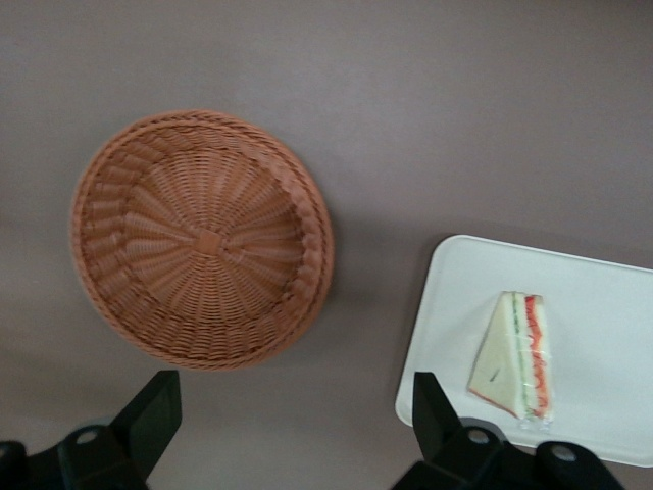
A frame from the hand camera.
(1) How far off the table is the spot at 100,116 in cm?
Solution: 0.0 cm
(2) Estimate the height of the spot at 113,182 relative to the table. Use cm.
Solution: 3.4 cm
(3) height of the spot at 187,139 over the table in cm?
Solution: 3.1 cm
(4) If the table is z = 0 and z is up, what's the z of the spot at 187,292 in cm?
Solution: 1.6 cm
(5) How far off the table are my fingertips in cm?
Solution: 32.4 cm
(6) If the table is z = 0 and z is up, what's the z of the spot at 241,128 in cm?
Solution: 5.8 cm
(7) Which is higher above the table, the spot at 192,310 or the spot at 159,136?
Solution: The spot at 159,136
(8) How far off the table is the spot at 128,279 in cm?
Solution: 1.9 cm
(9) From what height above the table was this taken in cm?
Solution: 47.0 cm
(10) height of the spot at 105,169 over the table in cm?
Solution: 4.8 cm
